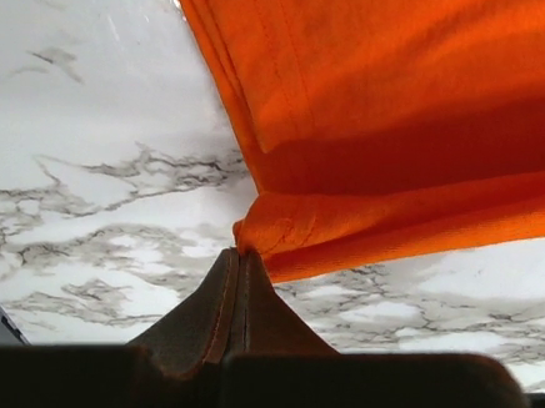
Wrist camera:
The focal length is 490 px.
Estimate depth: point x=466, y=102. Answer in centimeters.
17 cm
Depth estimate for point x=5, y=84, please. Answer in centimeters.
17 cm
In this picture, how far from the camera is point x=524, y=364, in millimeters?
319 mm
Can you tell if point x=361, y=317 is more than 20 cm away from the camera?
yep
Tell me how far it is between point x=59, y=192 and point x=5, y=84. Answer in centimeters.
5 cm
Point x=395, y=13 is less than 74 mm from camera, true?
nope
